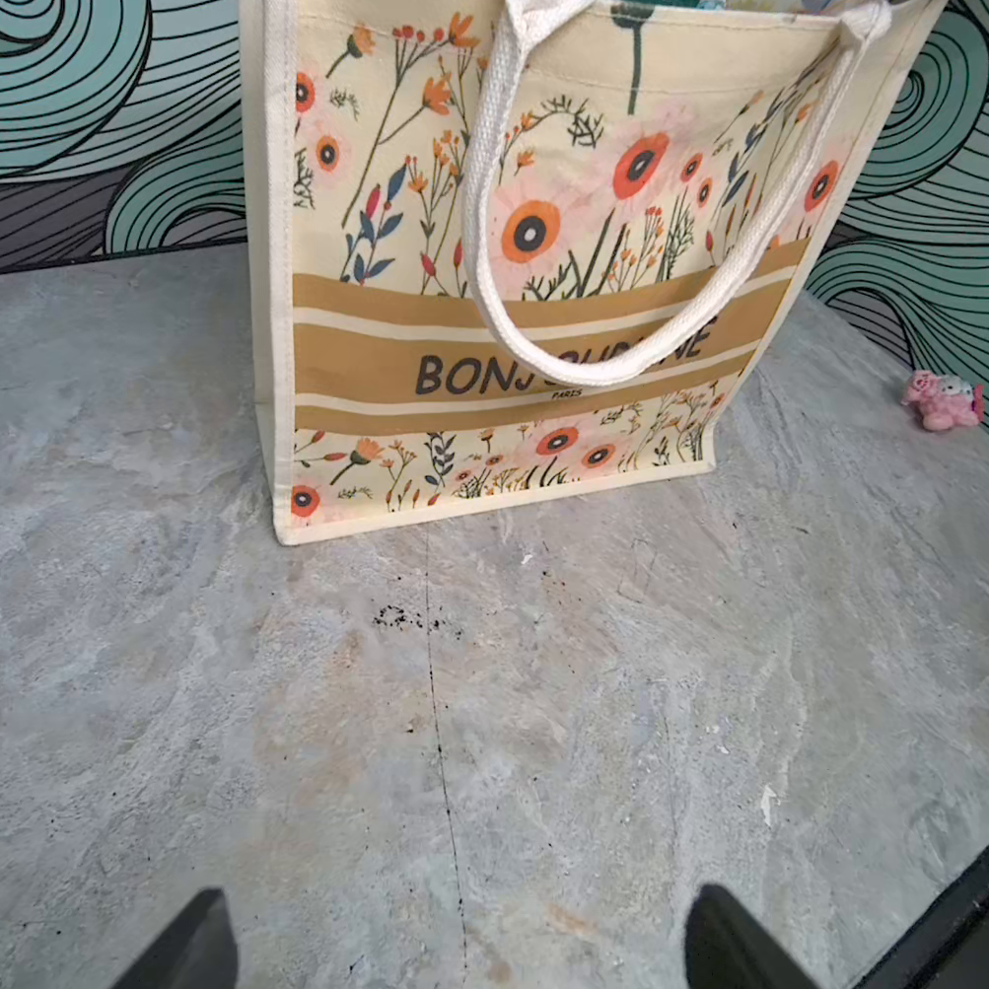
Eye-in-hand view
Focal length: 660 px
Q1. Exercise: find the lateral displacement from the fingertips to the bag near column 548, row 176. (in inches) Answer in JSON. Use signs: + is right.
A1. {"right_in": 1.5}

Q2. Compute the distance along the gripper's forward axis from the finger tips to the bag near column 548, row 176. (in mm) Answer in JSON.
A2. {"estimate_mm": 262}

